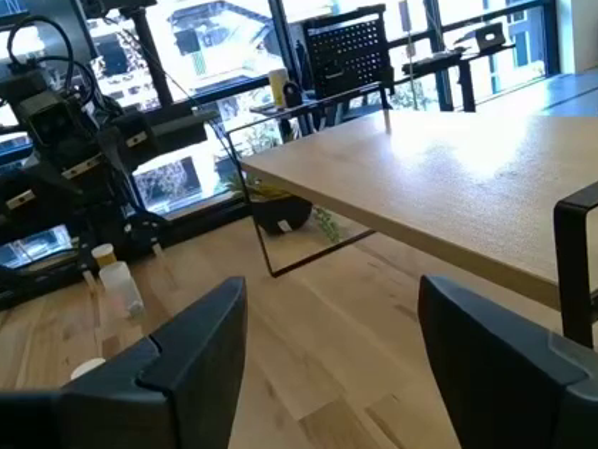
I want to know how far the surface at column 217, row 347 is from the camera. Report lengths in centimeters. 7.8 cm
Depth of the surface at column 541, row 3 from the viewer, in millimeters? 4546 mm
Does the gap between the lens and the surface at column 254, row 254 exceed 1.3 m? No
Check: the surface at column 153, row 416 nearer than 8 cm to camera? Yes
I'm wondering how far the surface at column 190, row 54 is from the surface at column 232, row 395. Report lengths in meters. 3.458 m
